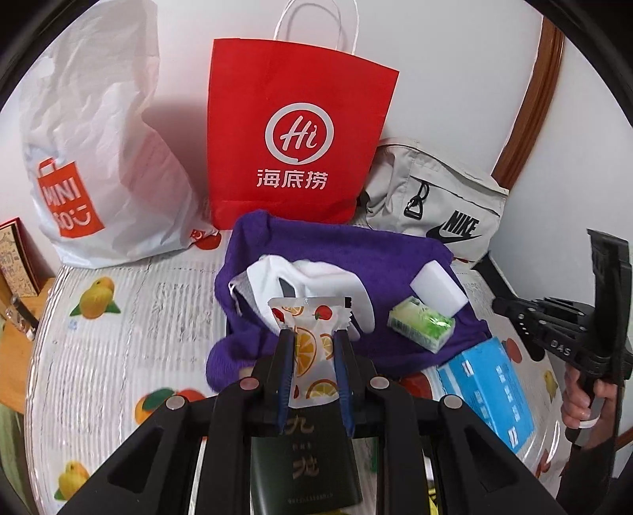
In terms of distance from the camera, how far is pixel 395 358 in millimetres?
230

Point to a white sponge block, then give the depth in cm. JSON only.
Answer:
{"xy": [436, 287], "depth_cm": 30.6}

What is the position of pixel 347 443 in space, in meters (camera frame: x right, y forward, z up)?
(0.025, 0.146, -0.123)

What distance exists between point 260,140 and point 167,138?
17.8 cm

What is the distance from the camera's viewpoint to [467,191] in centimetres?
36.1

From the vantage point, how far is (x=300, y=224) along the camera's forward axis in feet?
1.104

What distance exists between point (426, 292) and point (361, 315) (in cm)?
14.3

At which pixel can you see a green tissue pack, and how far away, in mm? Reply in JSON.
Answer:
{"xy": [421, 327], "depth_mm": 251}

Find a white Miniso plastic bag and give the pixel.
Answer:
(99, 159)

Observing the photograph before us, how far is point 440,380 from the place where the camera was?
25.8cm

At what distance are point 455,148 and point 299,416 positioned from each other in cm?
61.2

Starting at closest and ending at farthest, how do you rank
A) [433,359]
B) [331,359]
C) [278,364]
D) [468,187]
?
[278,364] < [331,359] < [433,359] < [468,187]

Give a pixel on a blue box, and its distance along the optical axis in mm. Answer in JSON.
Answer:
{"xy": [487, 384], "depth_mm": 200}

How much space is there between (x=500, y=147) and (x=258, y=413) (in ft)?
2.577

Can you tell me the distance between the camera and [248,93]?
207mm

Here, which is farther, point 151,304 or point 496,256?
point 496,256

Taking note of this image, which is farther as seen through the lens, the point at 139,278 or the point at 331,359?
the point at 139,278

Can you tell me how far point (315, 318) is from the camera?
5.01 inches

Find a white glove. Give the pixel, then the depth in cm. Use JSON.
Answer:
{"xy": [328, 279], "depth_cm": 22.7}

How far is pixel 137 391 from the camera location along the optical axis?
0.177m

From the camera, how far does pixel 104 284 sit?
0.774 ft

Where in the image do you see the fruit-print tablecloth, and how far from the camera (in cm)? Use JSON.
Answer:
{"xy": [118, 357], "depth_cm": 19.0}

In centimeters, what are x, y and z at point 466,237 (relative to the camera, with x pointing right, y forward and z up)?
(29.6, 39.7, 7.2)
